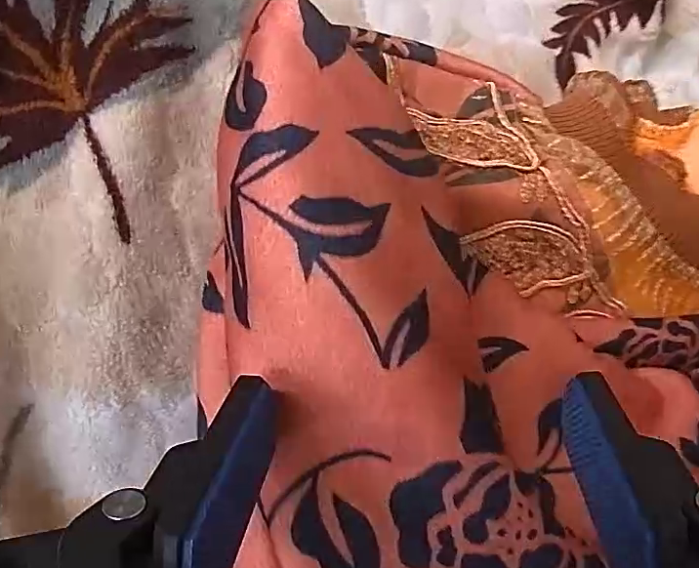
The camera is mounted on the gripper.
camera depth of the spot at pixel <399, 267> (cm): 13.7
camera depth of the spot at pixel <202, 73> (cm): 18.5
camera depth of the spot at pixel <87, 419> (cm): 15.7
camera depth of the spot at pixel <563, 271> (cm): 19.3
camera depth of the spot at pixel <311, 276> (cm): 13.3
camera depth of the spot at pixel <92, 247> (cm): 16.5
